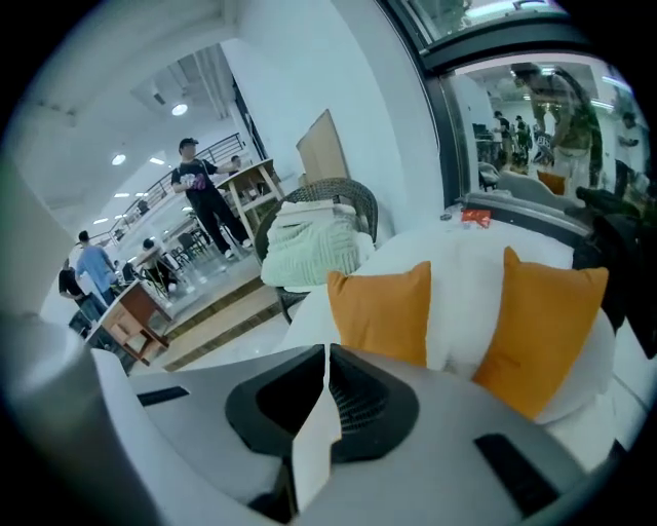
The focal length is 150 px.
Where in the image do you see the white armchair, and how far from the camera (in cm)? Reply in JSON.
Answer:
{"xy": [463, 272], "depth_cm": 25.9}

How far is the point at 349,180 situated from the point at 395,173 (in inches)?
8.72

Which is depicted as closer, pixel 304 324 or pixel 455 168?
pixel 304 324

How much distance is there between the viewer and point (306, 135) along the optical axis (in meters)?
0.83

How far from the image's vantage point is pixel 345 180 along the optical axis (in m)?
0.65

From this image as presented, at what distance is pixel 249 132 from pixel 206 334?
5.63m

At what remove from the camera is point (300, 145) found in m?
0.99

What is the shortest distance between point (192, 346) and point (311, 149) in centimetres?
171.2

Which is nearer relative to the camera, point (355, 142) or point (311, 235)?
point (311, 235)

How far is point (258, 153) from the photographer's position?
4.16 m

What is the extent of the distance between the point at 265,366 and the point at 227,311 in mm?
1376

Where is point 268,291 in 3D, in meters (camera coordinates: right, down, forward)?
(-0.481, 0.190, 1.186)

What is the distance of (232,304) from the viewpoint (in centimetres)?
119.9

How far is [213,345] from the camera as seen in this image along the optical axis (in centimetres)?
94.0

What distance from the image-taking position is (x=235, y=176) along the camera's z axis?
1136 mm

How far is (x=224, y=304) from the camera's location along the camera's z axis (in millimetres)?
1192

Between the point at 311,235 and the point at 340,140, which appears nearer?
the point at 311,235

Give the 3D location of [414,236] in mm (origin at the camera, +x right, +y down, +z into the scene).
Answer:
(195, -70, 325)
